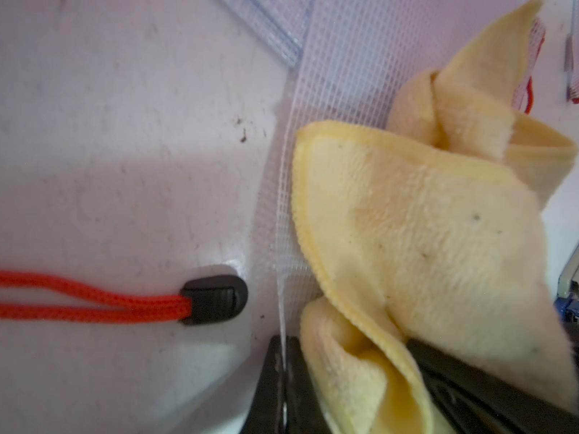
distance camera the spot at (248,377)
A: 4 centimetres
B: 9 centimetres
Answer:
B: 9 centimetres
How far does the spot at (356,81) lie from the point of view of this shot?
A: 18 centimetres
B: 9 centimetres
C: 62 centimetres
D: 33 centimetres
Answer:
B: 9 centimetres
Give me the range from the camera to the spot at (433,152).
A: 8 centimetres
B: 16 centimetres
Answer:
A: 8 centimetres
Tell me how far into the scene the spot at (102,286) sits, measured from the camera.
A: 24 centimetres
B: 48 centimetres
C: 6 centimetres
D: 12 centimetres
Answer:
C: 6 centimetres
Next: the spot at (158,59) or the spot at (372,63), which is closer to the camera?
A: the spot at (372,63)
B: the spot at (158,59)
Answer:
B: the spot at (158,59)
